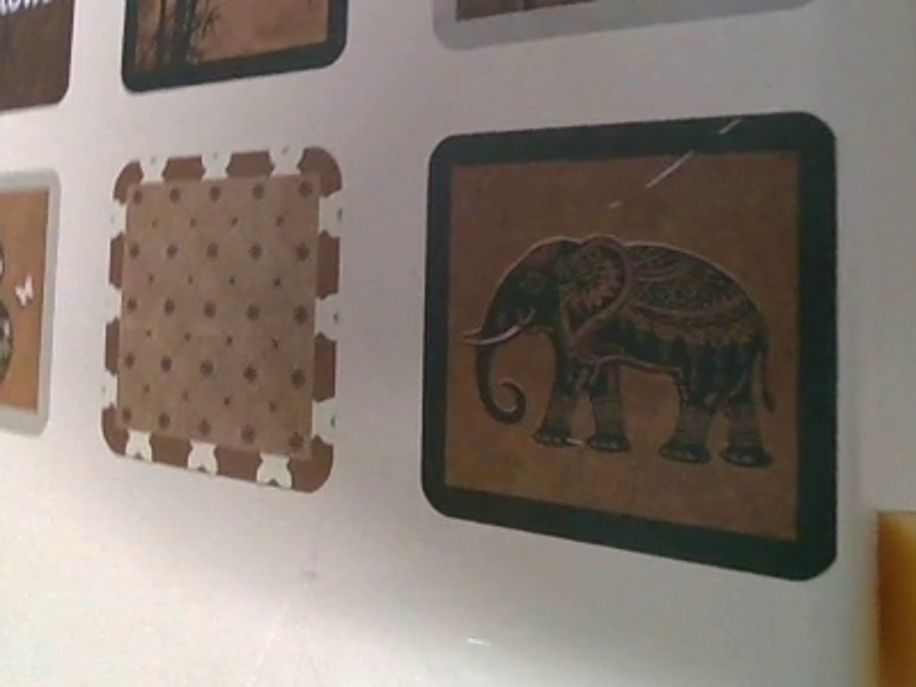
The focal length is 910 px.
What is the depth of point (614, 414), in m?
0.088
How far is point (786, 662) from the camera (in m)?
0.081
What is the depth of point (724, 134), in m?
0.085
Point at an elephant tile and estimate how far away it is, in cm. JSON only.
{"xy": [632, 276], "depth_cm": 8.8}
